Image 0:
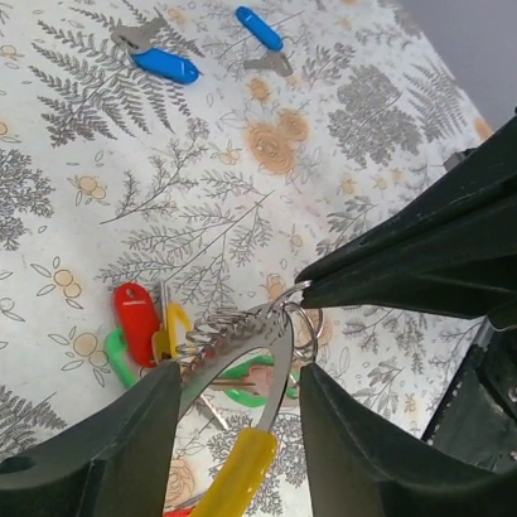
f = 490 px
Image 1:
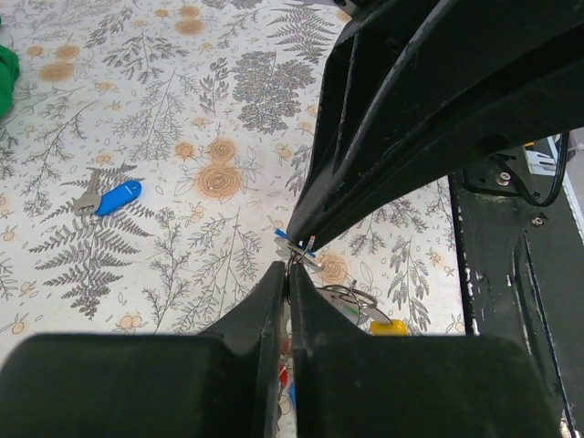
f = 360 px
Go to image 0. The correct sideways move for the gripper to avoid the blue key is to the right.
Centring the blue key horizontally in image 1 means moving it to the right.
